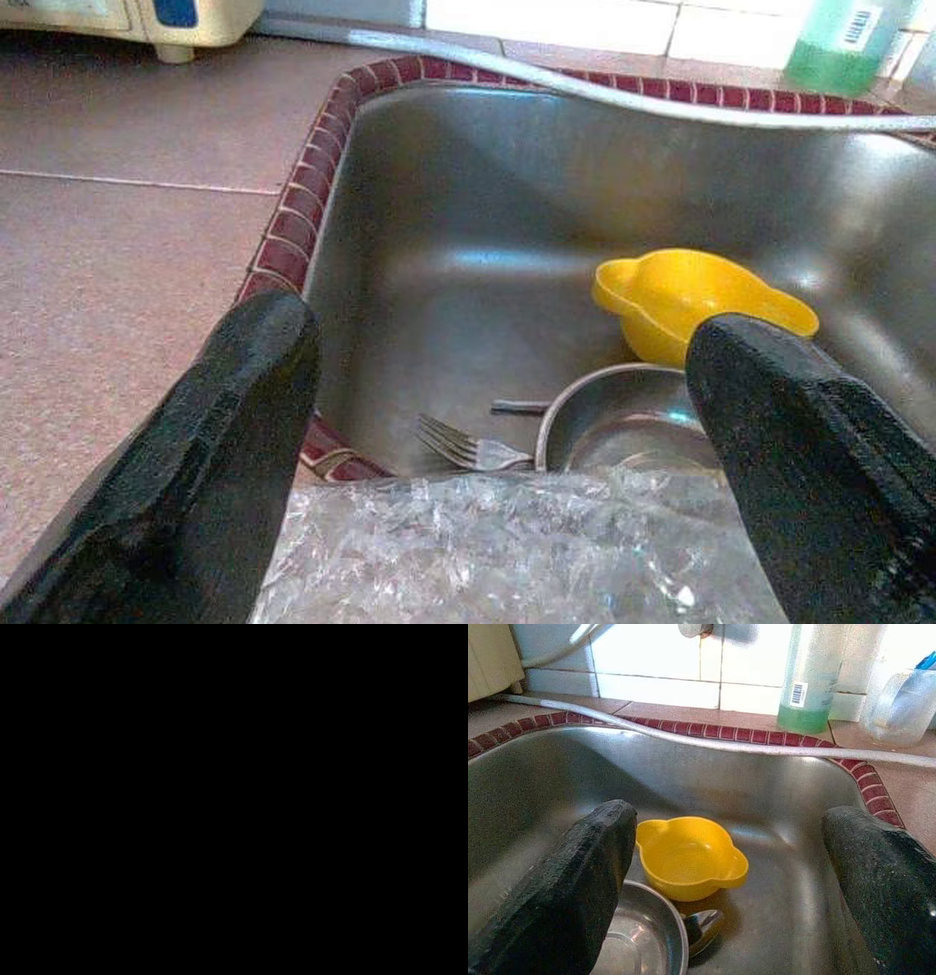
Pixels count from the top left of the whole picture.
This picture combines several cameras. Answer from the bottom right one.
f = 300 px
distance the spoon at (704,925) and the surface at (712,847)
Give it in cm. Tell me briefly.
Estimated: 9.8 cm.
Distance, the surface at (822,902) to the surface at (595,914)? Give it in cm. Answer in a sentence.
It's about 28.5 cm.
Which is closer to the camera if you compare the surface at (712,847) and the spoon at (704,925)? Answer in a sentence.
The spoon at (704,925) is nearer the lens.
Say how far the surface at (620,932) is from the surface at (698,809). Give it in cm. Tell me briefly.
Just about 18.6 cm.
